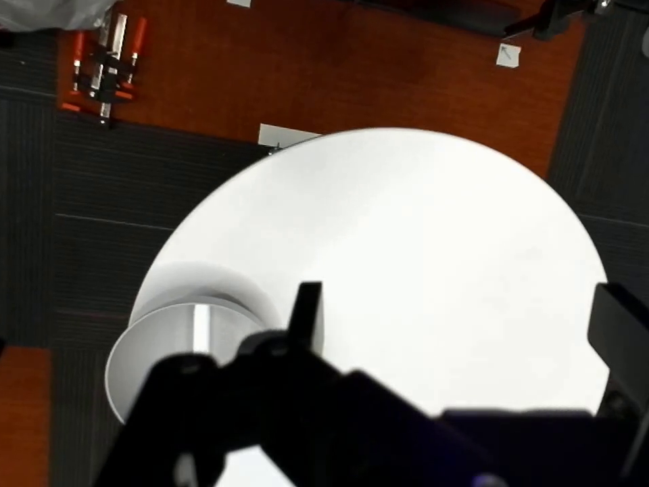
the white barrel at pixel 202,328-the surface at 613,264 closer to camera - the white barrel at pixel 202,328
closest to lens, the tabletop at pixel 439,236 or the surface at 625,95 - the tabletop at pixel 439,236
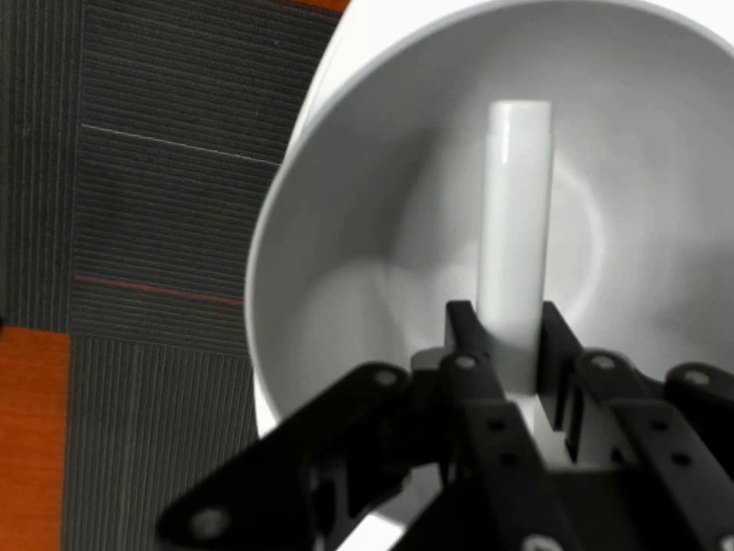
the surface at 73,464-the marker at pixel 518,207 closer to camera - the marker at pixel 518,207
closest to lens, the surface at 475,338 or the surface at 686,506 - the surface at 686,506
